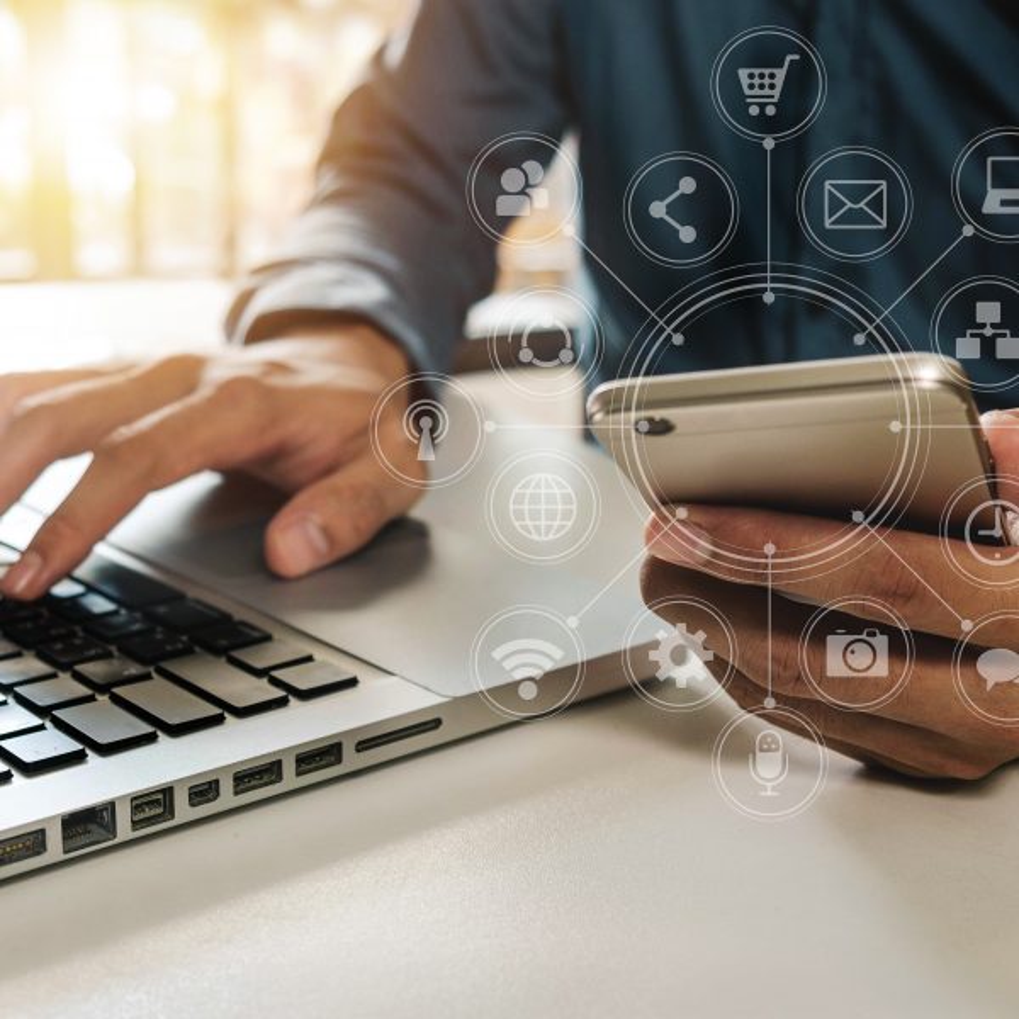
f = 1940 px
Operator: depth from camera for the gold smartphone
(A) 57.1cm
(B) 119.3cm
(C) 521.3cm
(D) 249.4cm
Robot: A
